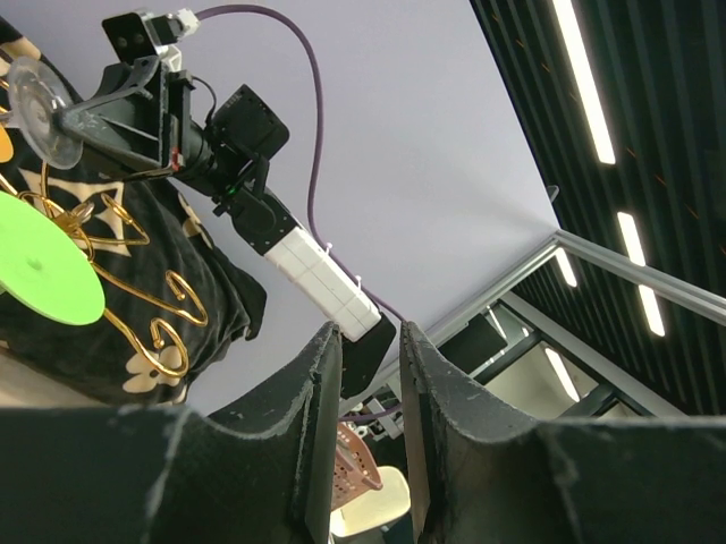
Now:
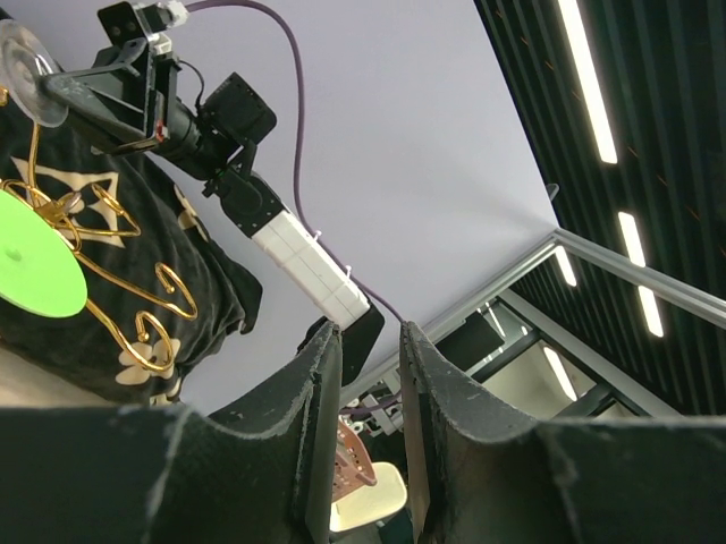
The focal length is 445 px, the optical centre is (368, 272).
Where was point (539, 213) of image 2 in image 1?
[540, 215]
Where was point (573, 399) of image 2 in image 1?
[575, 400]
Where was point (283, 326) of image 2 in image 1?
[287, 332]
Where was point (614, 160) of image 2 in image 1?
[612, 161]
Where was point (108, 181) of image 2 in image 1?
[114, 191]
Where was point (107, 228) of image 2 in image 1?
[113, 237]
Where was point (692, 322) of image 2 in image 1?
[693, 320]
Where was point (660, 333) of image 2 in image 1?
[662, 332]
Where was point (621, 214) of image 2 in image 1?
[620, 214]
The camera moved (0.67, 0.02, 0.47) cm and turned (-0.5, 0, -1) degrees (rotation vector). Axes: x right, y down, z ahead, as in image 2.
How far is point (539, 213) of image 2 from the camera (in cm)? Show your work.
Match in image 1: (540, 215)
Lens distortion: small
Corrected for the turn = (540, 215) rotated by (0.5, 0, 1) degrees = (541, 214)
Shift in x = 541 - 539 = 2 px, too small to triangulate
Estimated depth ≈ 103.5 cm
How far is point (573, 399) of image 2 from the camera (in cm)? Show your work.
Match in image 1: (575, 400)
Lens distortion: small
Corrected for the turn = (575, 400) rotated by (0.5, 0, 1) degrees = (572, 399)
Shift in x = 572 - 573 = -1 px, too small to triangulate
Estimated depth ≈ 423.7 cm
